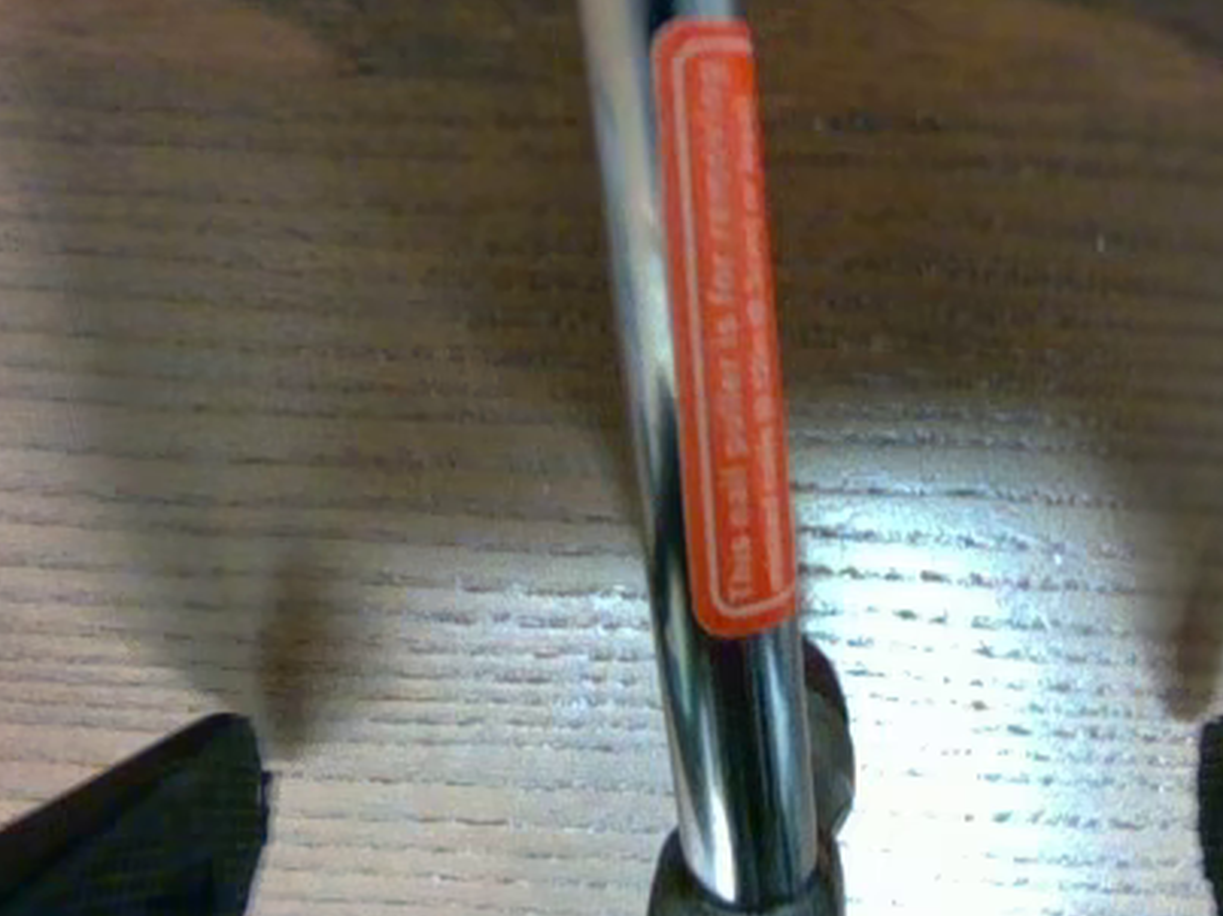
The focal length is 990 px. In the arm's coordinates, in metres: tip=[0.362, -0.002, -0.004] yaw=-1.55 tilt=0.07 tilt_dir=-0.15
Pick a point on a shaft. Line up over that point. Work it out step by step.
Shaft: pixel (729, 732)
Spot straight below the gripper: (744, 702)
Gap right in the image ~ -0.001 m
Gap up in the image ~ 0.025 m (measured in the arm's xy plane; from this camera angle, the point appears below the landing spot)
Image right, in the arm's axes = (cos(yaw), sin(yaw)) = (cos(-1.55), sin(-1.55)) = (0.021, -1.000)
Image up, in the arm's axes = (-sin(yaw), cos(yaw)) = (1.000, 0.021)
Move = gap right * image right + gap up * image up = -0.001 * (0.021, -1.000) + 0.025 * (1.000, 0.021) = (0.025, 0.002) m
New position = tip + move = (0.362, -0.002) + (0.025, 0.002) = (0.387, 0.000) m
Length of the move = sqrt(0.025**2 + 0.002**2) = 0.025 m
Lined up to begin with (within 0.02 m)? 0.025 >= 0.02, so no
